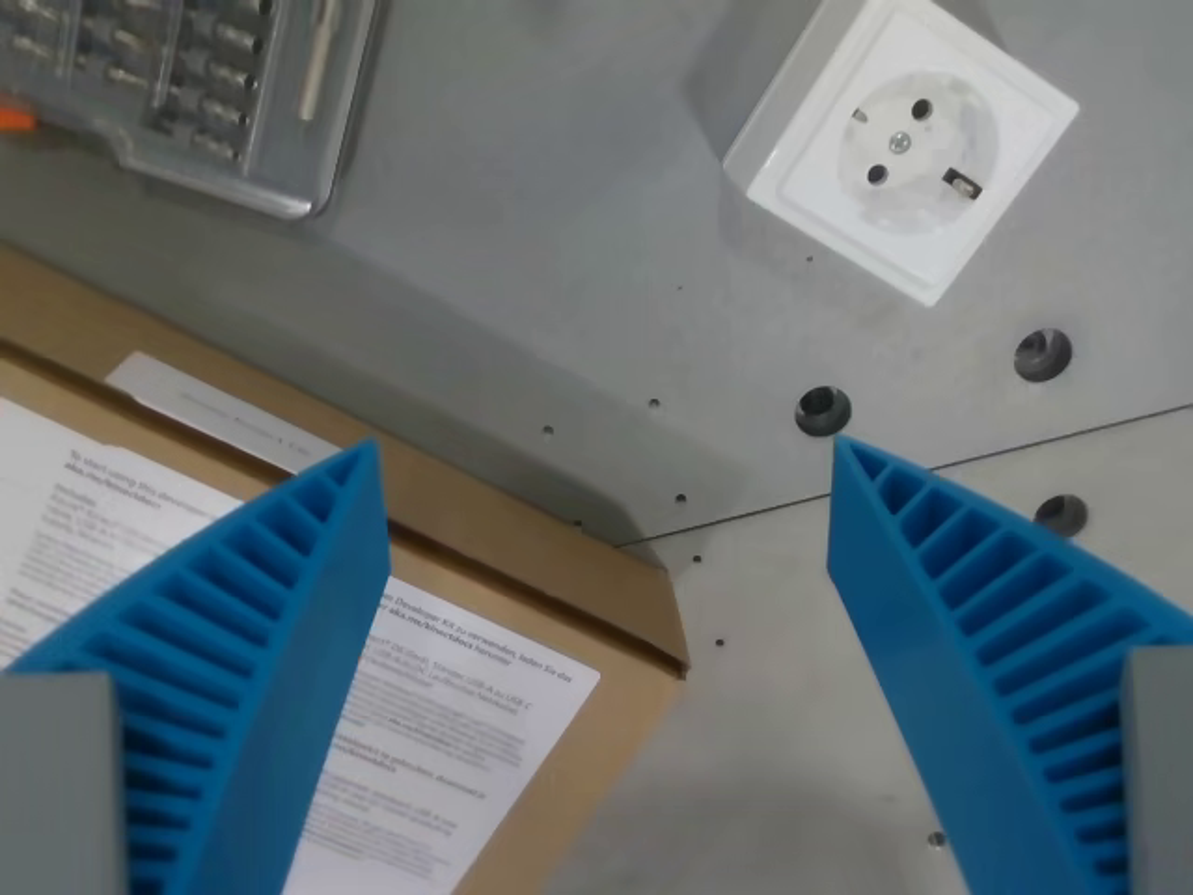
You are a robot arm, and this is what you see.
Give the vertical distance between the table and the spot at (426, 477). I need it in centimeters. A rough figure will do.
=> Measured up from the table, the spot at (426, 477) is at 2 cm.
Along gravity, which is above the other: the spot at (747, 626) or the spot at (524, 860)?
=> Of the spot at (747, 626) and the spot at (524, 860), the spot at (524, 860) is higher.
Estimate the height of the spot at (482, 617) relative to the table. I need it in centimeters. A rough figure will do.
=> Measured up from the table, the spot at (482, 617) is at 6 cm.
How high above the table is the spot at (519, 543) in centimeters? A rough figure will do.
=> The spot at (519, 543) is 3 cm above the table.
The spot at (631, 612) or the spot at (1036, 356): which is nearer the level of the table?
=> Of the spot at (631, 612) and the spot at (1036, 356), the spot at (1036, 356) is lower.
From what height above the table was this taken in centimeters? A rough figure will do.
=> The camera is 34 cm above the table.
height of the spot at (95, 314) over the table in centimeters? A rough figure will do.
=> Relative to the table, the height of the spot at (95, 314) is 2 cm.
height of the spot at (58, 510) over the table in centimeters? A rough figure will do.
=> Measured up from the table, the spot at (58, 510) is at 6 cm.
